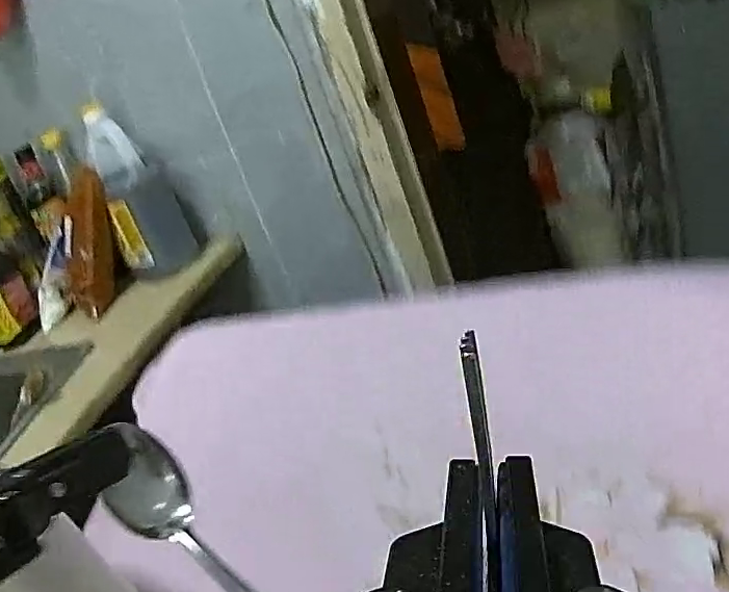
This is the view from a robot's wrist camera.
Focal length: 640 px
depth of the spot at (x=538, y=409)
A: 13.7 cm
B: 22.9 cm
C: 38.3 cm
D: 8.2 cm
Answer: C
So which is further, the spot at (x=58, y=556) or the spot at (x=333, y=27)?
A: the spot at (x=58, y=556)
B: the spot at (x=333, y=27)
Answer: B
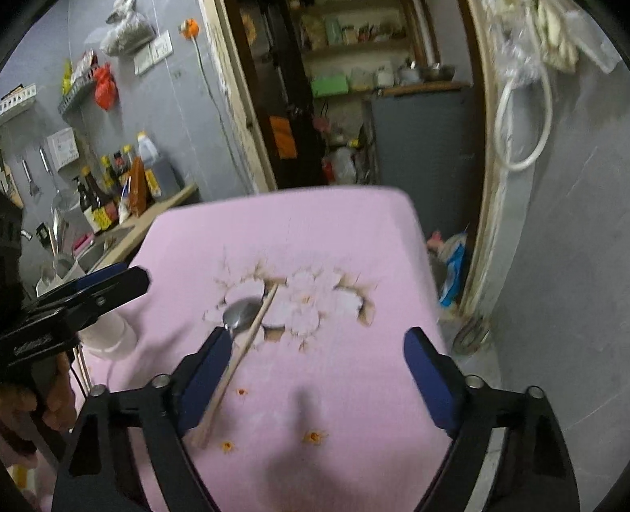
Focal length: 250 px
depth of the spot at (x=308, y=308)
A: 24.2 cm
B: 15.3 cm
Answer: A
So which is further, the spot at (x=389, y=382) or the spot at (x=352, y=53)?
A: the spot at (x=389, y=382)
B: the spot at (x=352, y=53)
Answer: B
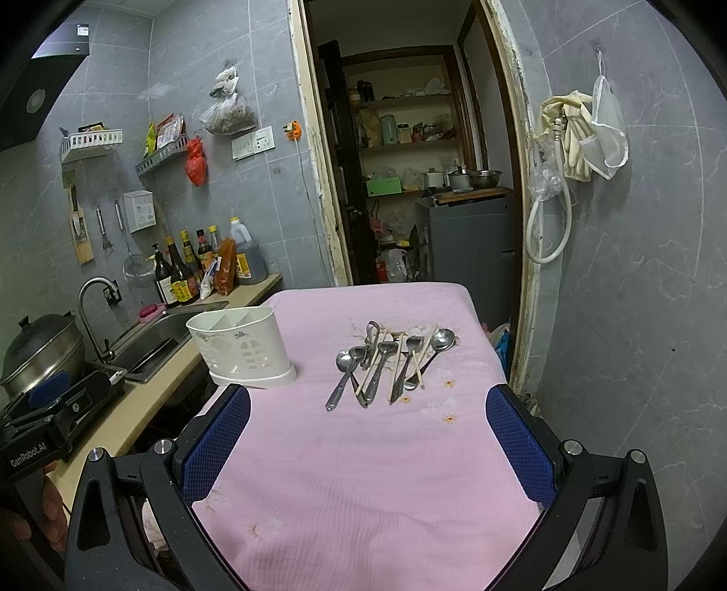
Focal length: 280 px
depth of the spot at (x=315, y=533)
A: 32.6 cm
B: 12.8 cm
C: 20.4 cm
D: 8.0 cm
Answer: C
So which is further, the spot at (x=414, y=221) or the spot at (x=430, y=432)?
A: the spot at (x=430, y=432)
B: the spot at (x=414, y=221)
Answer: B
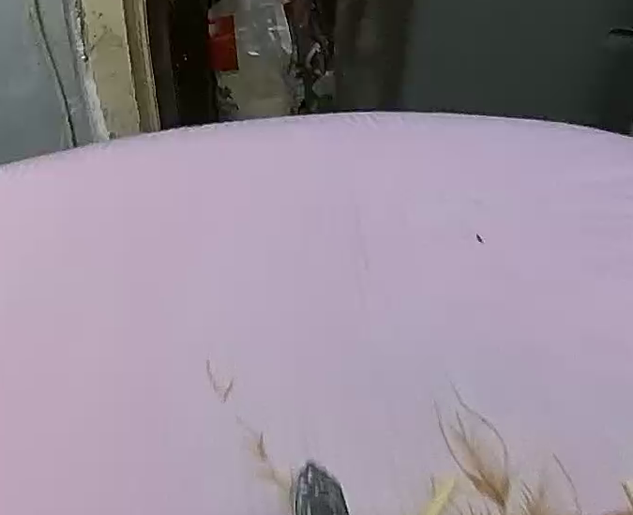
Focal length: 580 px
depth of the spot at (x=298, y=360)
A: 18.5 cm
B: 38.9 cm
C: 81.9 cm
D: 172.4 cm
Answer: A
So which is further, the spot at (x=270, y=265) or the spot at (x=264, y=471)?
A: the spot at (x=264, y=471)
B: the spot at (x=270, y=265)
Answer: B
